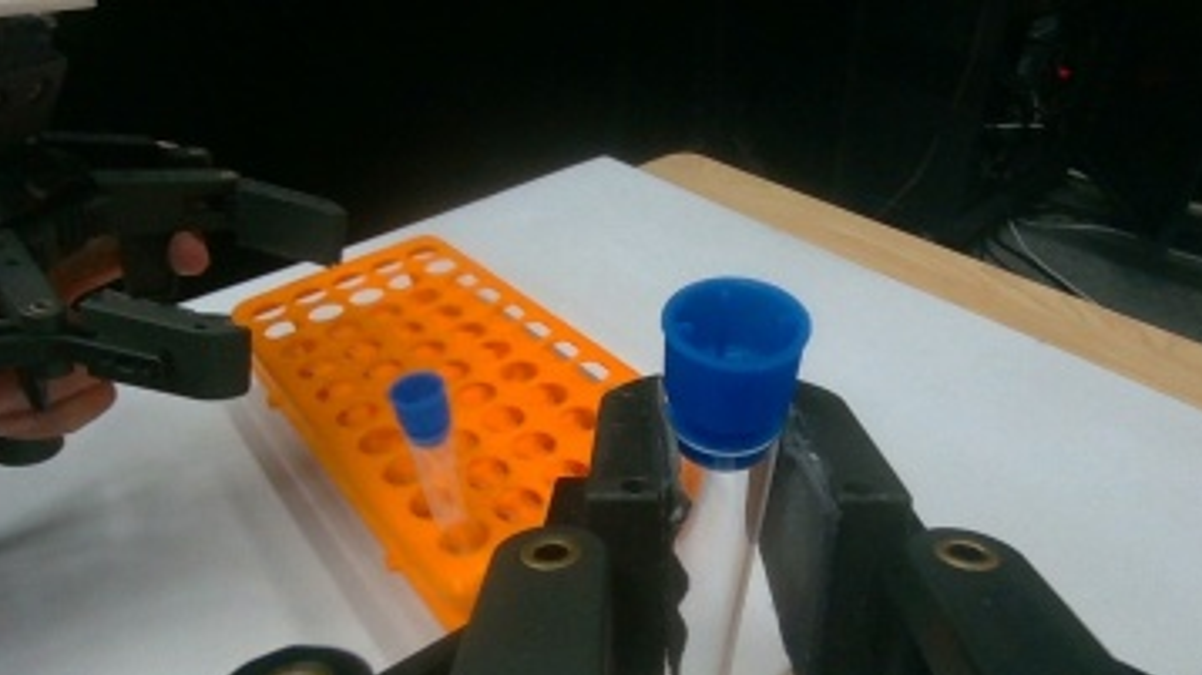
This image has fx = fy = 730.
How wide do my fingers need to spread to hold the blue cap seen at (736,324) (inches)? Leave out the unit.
0.5
